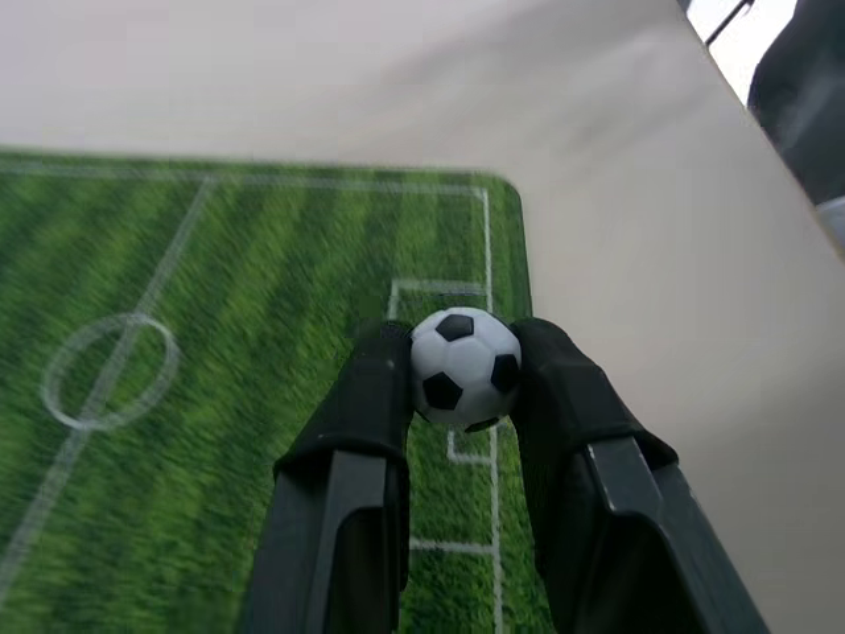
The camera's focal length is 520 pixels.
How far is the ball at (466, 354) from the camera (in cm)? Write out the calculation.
True size: about 2.1 cm
Opposite edges: (466, 308), (466, 429)
Size in the image = 429 - 308 = 121 px
Depth = focal length * true size / size in the image = 520 * 2.1 / 121 = 9.0 cm
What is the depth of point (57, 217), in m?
0.184
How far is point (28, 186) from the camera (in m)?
0.196
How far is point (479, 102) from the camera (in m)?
0.237
